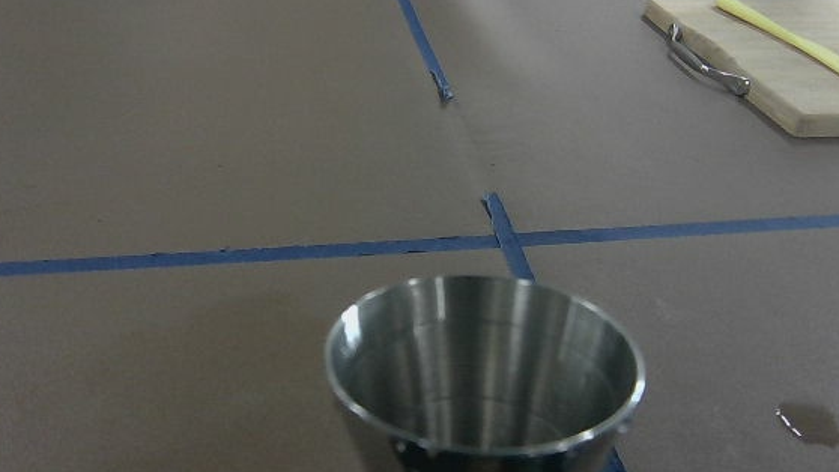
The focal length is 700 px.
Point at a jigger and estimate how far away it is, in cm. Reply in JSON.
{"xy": [489, 391], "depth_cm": 21.9}
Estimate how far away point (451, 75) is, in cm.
50.6
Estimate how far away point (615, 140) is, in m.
0.43
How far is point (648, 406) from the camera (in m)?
0.26
